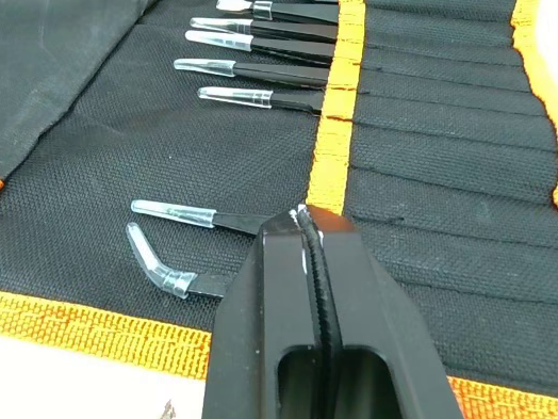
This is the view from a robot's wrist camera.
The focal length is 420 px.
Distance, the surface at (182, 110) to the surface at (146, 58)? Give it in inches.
1.4 in
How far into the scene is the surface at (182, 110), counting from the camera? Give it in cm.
13.8 cm
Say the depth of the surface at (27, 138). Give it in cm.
12.6 cm
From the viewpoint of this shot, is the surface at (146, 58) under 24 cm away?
yes
